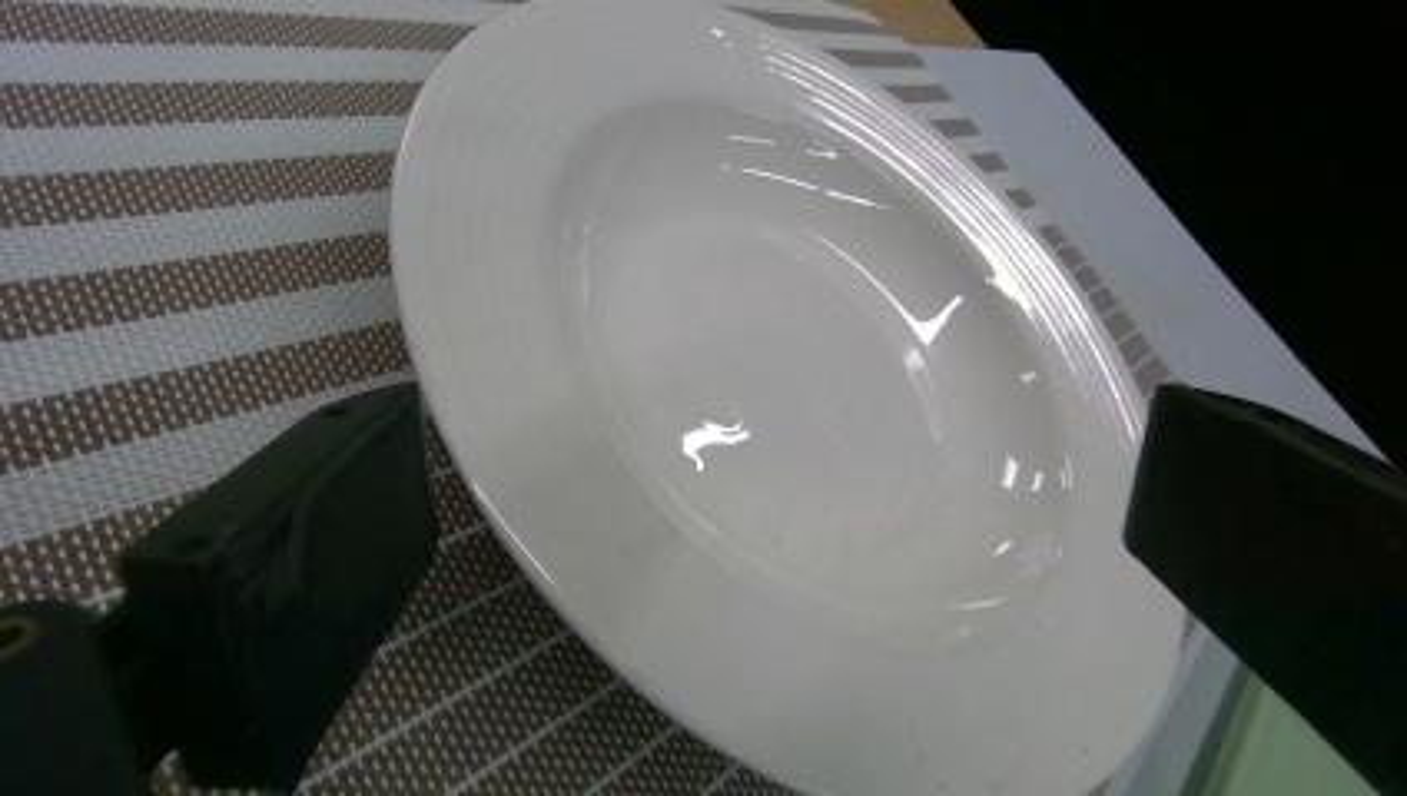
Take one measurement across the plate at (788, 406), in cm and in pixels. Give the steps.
Real size ~ 19.4 cm
Edge pixels: (441, 66), (1126, 751)
Size in the image = sqrt((1126 - 441)**2 + (751 - 66)**2) = 969 px
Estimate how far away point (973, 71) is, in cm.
40.0
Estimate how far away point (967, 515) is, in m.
0.192
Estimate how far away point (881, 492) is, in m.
0.187
